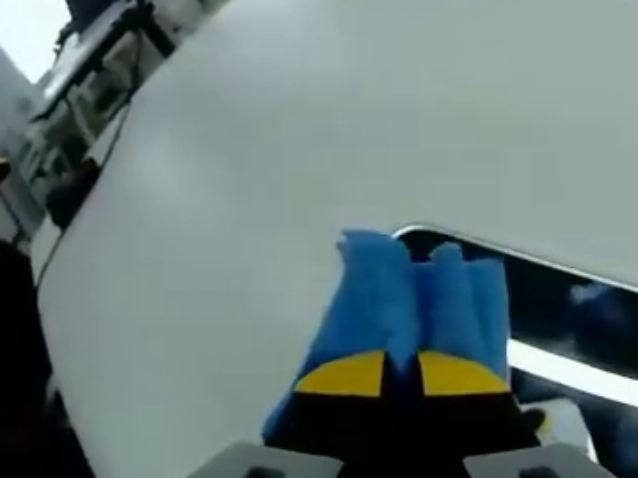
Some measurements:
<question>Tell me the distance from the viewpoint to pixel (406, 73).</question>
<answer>221 mm</answer>
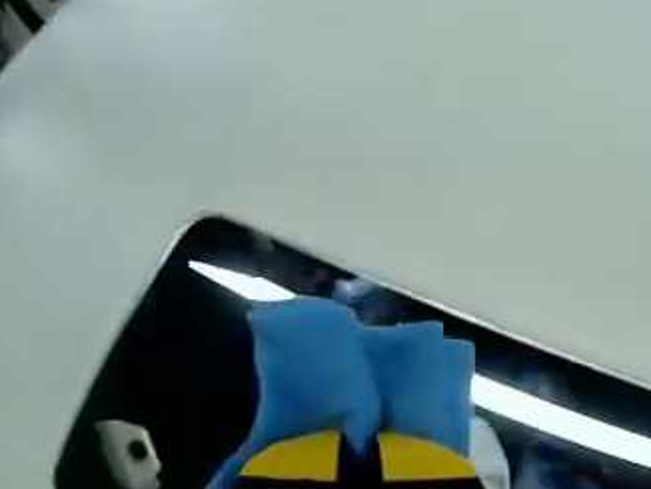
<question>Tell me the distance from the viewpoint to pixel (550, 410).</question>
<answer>114 mm</answer>
